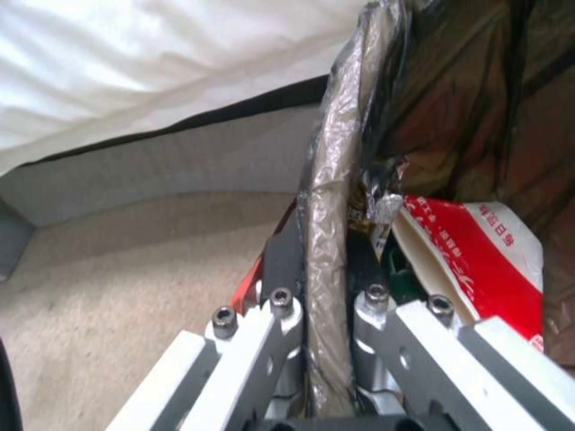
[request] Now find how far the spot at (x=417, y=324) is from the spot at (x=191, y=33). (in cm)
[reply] 28.2 centimeters
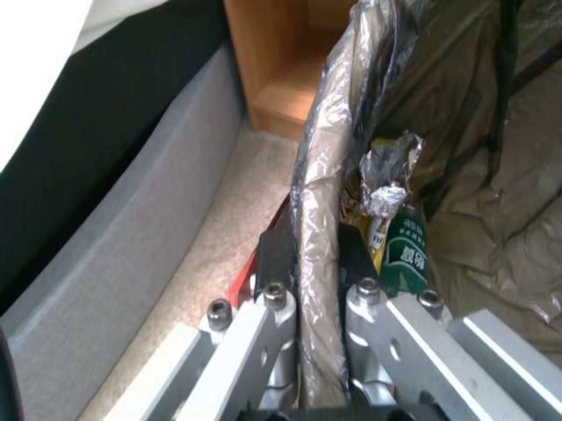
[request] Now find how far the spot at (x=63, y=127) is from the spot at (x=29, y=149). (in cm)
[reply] 3.9 centimeters
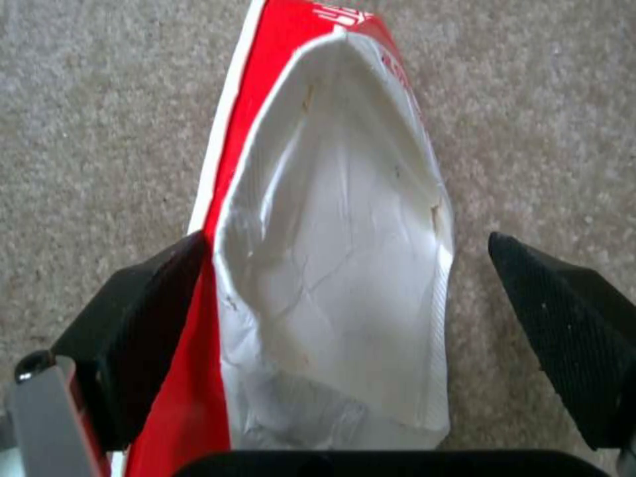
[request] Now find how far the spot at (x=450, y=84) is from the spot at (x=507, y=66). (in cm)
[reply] 3.0 centimeters
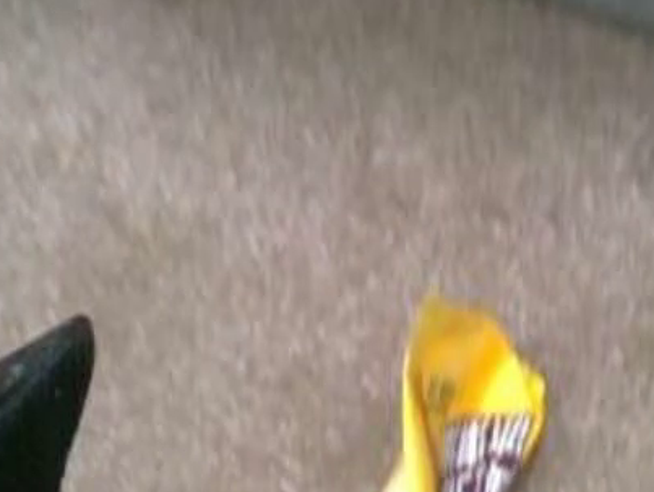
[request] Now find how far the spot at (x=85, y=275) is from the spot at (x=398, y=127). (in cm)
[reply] 11.6 centimeters
